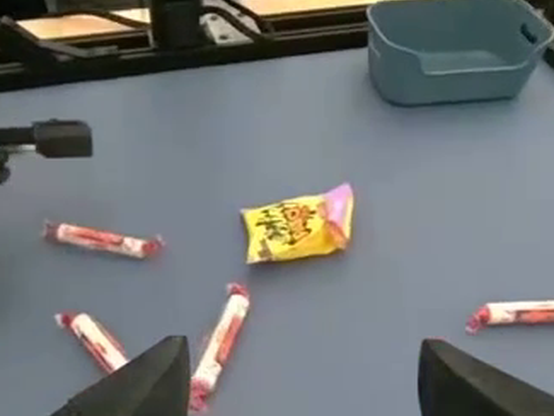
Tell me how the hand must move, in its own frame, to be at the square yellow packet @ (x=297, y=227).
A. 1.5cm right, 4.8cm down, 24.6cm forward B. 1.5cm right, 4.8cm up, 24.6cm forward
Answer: A.
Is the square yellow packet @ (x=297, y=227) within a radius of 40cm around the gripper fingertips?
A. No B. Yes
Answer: B.
